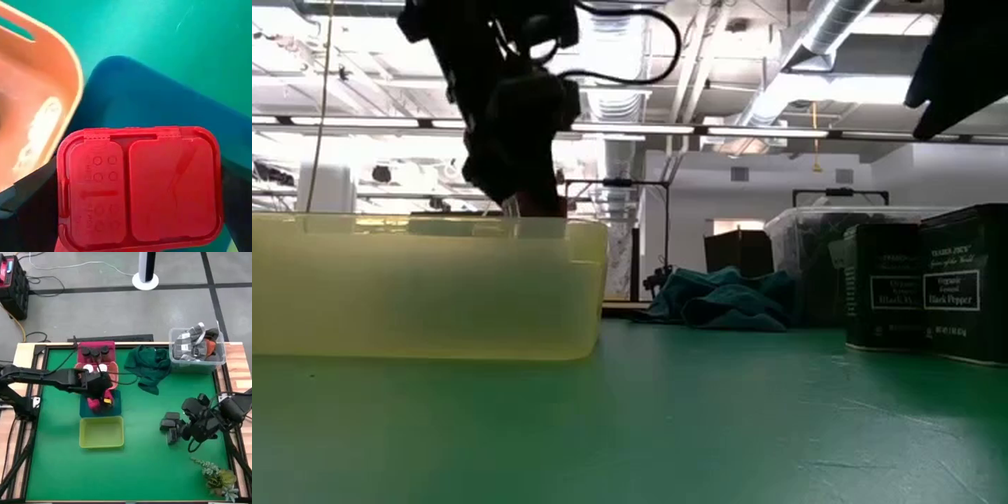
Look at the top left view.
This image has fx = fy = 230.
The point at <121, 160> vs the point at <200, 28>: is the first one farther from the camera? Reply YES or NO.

NO

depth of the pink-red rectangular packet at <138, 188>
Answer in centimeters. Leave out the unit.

8.2

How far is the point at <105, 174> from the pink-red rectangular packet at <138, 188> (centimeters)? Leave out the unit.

1.3

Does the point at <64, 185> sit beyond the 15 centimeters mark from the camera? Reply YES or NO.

NO

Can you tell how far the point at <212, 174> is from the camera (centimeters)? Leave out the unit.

8.6

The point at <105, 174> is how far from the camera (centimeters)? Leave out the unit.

8.1

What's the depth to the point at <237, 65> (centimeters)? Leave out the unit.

23.8

